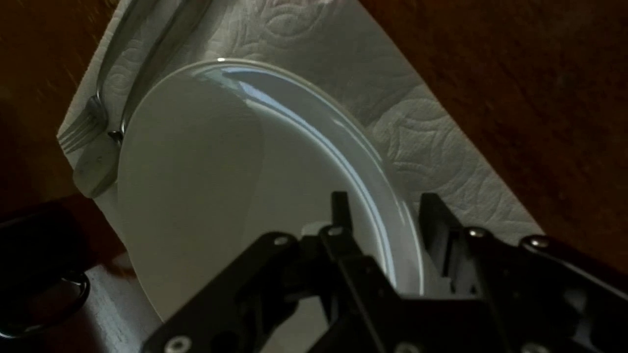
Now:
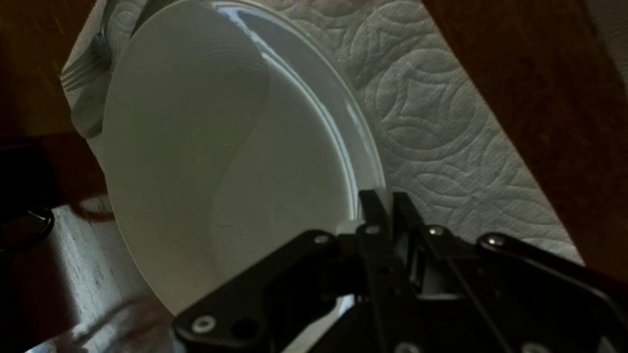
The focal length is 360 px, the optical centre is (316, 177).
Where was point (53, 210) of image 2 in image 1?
[86, 272]
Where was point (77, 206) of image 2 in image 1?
[111, 264]
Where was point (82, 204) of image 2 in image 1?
[116, 261]
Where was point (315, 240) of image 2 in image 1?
on the gripper
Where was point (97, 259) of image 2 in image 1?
[140, 317]
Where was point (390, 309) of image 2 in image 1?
on the gripper
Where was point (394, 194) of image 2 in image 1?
moved
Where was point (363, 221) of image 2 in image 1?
on the gripper
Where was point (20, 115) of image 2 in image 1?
[38, 181]
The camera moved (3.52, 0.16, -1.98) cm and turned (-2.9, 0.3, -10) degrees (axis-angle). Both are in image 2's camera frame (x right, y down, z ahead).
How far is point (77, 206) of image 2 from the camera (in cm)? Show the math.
In image 1: (111, 264)
Lens distortion: small
Corrected for the turn = (111, 264) rotated by (2.9, -0.3, 10) degrees = (100, 209)
Shift in x = 100 - 77 = 23 px
Pixels from centre = 100 - 316 = -216 px
Depth = (focal length * move right - pixels from centre * move ahead) / shift = (360 * 3.52 - (-216) * (-1.98)) / 23 = (1267.2 - 427.68) / 23 = 839.52 / 23 = 36.5 cm
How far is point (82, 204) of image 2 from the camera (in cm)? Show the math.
In image 1: (116, 261)
Lens distortion: small
Corrected for the turn = (116, 261) rotated by (2.9, -0.3, 10) degrees = (105, 206)
Shift in x = 105 - 82 = 23 px
Pixels from centre = 105 - 316 = -211 px
Depth = (focal length * move right - pixels from centre * move ahead) / shift = (360 * 3.52 - (-211) * (-1.98)) / 23 = (1267.2 - 417.78) / 23 = 849.42 / 23 = 36.9 cm
